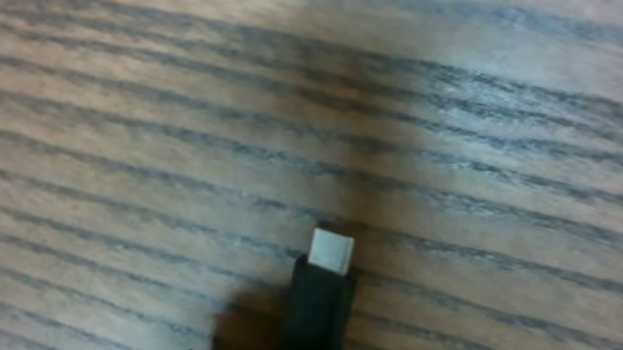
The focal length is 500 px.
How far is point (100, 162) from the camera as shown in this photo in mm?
98

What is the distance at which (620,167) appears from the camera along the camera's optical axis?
0.091m

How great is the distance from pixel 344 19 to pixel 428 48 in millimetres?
16

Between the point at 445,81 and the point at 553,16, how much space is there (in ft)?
0.070

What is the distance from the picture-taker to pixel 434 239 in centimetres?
9.4

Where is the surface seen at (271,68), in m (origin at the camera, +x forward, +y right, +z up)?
(0.094, -0.008, 0.020)

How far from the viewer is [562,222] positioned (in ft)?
0.301

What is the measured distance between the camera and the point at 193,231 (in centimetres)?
9.7

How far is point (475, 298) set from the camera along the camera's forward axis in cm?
9.4

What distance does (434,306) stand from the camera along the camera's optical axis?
0.309 feet

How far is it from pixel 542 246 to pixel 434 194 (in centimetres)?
2.2

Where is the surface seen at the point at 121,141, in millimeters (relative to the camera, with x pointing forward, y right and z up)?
(97, -38, 7)

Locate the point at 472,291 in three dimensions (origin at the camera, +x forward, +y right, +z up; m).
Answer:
(0.094, 0.030, -0.022)

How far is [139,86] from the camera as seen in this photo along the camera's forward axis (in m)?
0.096

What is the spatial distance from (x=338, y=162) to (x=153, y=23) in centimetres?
4.4

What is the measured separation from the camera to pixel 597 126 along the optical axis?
0.297 feet

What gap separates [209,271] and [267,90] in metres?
0.037

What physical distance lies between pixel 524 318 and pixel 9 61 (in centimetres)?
11.2
